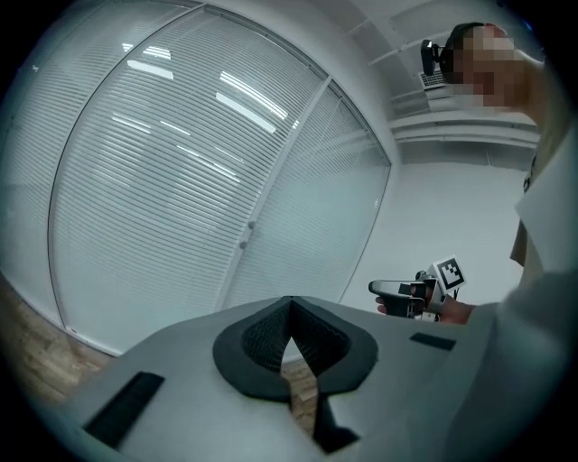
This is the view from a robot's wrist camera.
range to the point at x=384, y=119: 116.0 centimetres
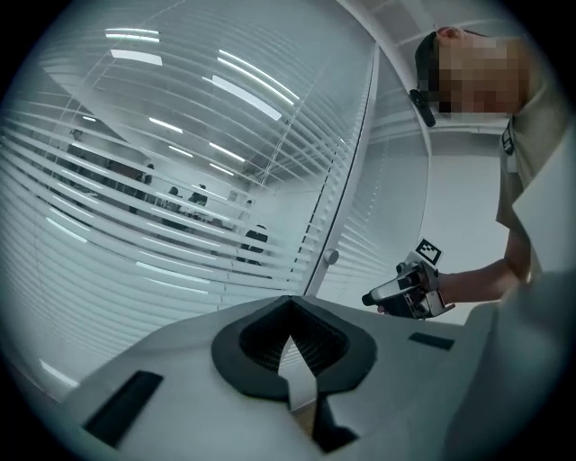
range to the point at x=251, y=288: 21.5 centimetres
